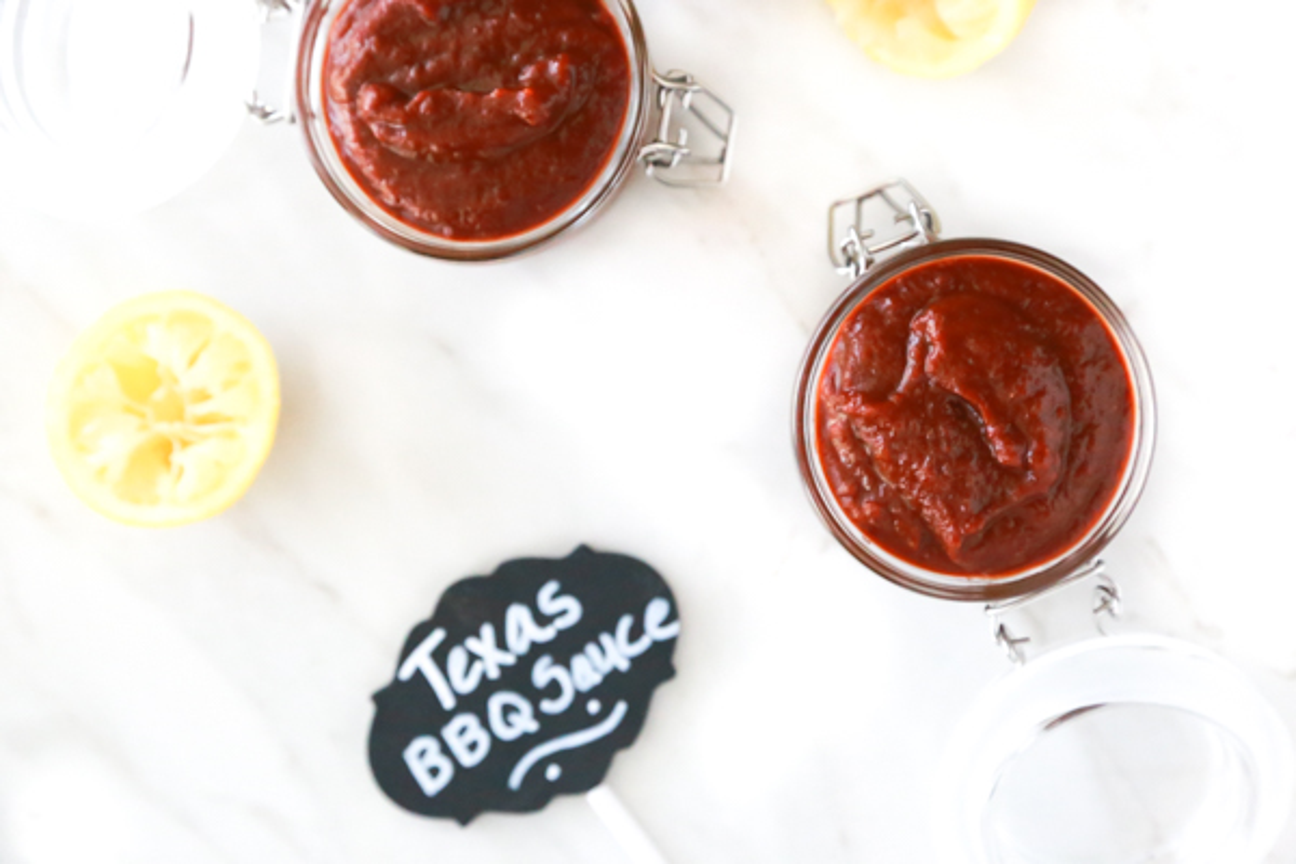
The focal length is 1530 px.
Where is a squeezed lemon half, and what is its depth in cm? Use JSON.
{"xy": [165, 409], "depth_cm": 38.1}
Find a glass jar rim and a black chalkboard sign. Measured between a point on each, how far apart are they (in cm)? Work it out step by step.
Glass jar rim: at (949, 579), depth ≈ 36.1 cm
Black chalkboard sign: at (523, 685), depth ≈ 39.6 cm
Difference in the image plane ≈ 10.7 cm
Depth difference = 39.6 − 36.1 = 3.5 cm
Total distance = √(difference in the image plane² + depth difference²) = √(10.7² + 3.5²) = 11.3 cm
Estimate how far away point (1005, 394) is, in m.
0.341
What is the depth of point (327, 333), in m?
0.393
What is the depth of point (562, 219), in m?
0.361
